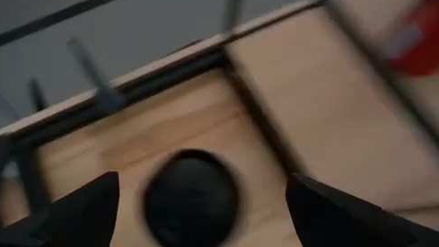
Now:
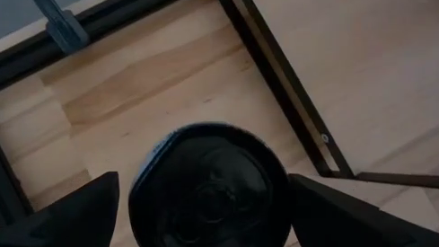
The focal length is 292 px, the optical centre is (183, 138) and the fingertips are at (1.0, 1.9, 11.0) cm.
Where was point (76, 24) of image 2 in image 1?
[116, 93]
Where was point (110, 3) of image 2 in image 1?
[145, 77]
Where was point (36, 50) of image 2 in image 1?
[84, 111]
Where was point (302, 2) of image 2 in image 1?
[289, 79]
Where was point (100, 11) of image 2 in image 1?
[136, 83]
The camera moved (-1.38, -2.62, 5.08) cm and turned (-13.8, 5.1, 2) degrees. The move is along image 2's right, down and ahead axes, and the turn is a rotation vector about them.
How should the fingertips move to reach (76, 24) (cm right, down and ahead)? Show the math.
Same point in image 1: (116, 93)
Lens distortion: small
Corrected for the turn = (116, 93) rotated by (13.8, -5.1, -2) degrees = (79, 18)
Shift in y = 18 - 24 = -6 px, too small to triangulate
Estimated depth: about 22.9 cm
Right of the camera = (x - centre x) * depth / focal length = (76 - 183) * 22.9 / 292 = -8.4 cm
Down from the camera = (y - centre y) * depth / focal length = (24 - 138) * 22.9 / 292 = -8.9 cm
Offset = (right, down, depth) - fingertips = (-8.4, -8.9, 22.9) - (1.0, 1.9, 11.0) = (-9.4, -10.8, 11.9) cm
Between the fingers? no
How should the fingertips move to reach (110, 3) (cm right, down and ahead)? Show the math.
Same point in image 1: (145, 77)
Lens distortion: small
Corrected for the turn = (145, 77) rotated by (13.8, -5.1, -2) degrees = (110, -2)
Shift in y = -2 - 3 = -5 px, too small to triangulate
Estimated depth: about 24.1 cm
Right of the camera: about -6.0 cm
Down from the camera: about -11.3 cm
Offset = (right, down, depth) - fingertips = (-6.0, -11.3, 24.1) - (1.0, 1.9, 11.0) = (-7.0, -13.2, 13.1) cm
Between the fingers? no
